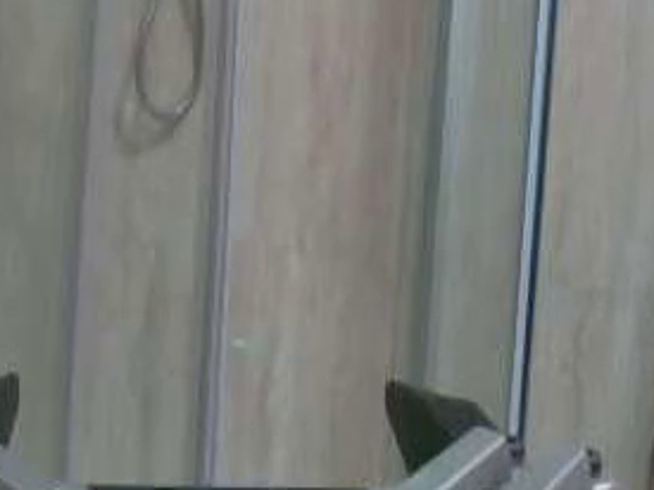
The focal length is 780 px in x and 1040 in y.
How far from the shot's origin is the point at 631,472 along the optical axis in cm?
138.2

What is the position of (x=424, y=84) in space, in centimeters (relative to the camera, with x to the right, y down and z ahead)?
(14.3, -18.8, 122.6)

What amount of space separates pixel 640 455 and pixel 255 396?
24.50 inches

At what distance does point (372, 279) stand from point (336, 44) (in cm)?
29.0

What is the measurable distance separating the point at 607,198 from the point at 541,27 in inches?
20.63

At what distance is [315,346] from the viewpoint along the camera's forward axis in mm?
1291

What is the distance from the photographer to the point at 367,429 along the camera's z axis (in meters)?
1.308

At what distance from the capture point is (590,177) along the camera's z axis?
53.70 inches

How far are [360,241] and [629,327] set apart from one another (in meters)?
0.446

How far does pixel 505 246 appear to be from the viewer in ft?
3.082

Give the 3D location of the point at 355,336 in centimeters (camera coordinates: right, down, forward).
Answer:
(4.0, 10.5, 130.2)

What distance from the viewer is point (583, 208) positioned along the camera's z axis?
1.365 m

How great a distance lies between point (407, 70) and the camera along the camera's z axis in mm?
1288

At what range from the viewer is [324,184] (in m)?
1.276

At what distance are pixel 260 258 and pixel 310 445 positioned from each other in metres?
0.241

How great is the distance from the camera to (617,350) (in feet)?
4.554

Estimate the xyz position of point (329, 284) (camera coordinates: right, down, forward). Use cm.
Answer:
(-0.1, 4.3, 128.8)

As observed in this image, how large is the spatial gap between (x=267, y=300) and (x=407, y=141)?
0.295 m
